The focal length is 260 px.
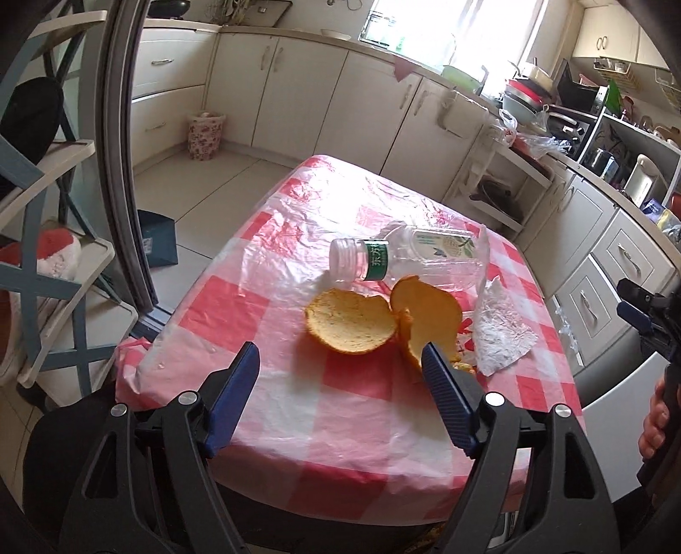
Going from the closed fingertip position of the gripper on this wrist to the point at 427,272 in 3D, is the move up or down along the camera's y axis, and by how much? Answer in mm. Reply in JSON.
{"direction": "up", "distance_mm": 39}

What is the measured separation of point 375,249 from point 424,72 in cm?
119.6

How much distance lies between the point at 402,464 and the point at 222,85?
5.399 ft

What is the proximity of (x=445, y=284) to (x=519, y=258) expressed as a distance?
36.9 cm

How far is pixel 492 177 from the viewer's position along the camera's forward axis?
1.070 metres

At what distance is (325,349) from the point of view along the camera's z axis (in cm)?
19.1

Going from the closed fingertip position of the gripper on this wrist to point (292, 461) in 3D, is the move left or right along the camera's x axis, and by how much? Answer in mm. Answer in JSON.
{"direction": "left", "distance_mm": 27}

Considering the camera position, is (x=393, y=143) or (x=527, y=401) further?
(x=393, y=143)

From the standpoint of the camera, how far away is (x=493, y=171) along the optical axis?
1090 mm

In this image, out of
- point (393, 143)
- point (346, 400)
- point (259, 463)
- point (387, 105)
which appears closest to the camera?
point (259, 463)

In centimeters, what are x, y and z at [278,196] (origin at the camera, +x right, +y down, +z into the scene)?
(-7.8, -10.3, 32.1)

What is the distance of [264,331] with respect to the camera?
0.185 m

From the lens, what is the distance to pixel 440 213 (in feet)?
1.536

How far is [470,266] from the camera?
240mm

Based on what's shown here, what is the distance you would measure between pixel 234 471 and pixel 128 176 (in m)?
0.492

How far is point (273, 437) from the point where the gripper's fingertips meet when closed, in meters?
0.072

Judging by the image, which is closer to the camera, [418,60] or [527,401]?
[527,401]

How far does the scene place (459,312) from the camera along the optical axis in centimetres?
21.8

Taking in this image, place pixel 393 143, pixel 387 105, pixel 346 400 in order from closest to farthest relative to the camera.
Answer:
pixel 346 400
pixel 387 105
pixel 393 143

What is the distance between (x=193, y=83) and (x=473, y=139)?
148.8 centimetres

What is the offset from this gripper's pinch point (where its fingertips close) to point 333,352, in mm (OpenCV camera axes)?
(-4, 22, 62)

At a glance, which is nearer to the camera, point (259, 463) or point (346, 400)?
point (259, 463)

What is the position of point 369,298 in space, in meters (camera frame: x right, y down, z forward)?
(0.026, 0.019, 0.225)

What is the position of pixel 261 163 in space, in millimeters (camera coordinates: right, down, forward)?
(-435, -629, 1327)

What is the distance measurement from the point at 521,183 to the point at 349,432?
4.824ft

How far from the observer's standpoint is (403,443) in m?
0.152

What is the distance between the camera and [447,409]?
0.263 feet
